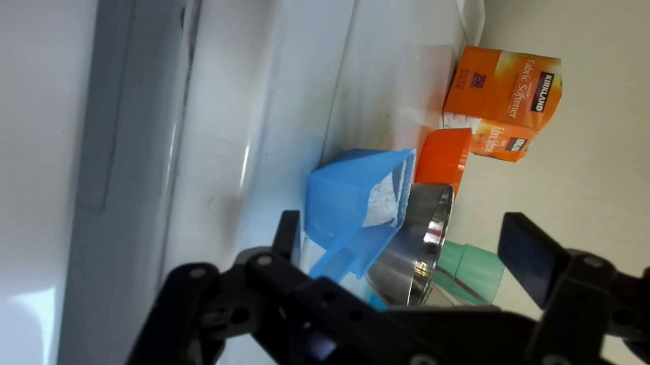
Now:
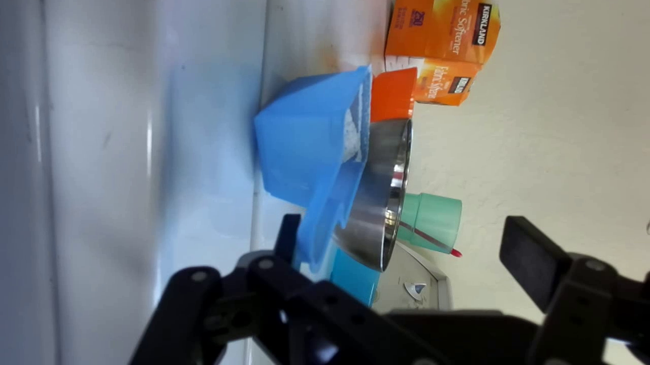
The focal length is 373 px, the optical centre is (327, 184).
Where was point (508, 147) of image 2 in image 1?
[567, 208]
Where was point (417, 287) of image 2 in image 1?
hidden
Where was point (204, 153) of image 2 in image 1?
[272, 211]
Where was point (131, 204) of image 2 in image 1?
[218, 246]
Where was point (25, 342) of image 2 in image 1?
[130, 330]
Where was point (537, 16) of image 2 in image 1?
[610, 80]
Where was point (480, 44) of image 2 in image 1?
[538, 111]
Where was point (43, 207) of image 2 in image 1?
[160, 238]
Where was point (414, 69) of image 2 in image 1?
[469, 129]
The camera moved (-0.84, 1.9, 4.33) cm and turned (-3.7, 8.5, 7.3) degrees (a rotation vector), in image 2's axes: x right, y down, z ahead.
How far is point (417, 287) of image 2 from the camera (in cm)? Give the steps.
Same point in image 1: hidden, so can't triangulate
Estimated depth ≈ 60.6 cm
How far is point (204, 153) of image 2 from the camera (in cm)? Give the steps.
Same point in image 1: (272, 211)
Lens distortion: small
With the camera's turn undone = (272, 211) rotated by (3.7, -8.5, -7.3) degrees = (217, 198)
Disparity in y = 198 - 153 = 45 px
Pixels from centre = 198 - 184 = 14 px
Depth = (focal length * move down - pixels from centre * move ahead) / disparity = (373 * 1.9 - 14 * 4.33) / 45 = (708.7 - 60.62) / 45 = 648.08 / 45 = 14.4 cm
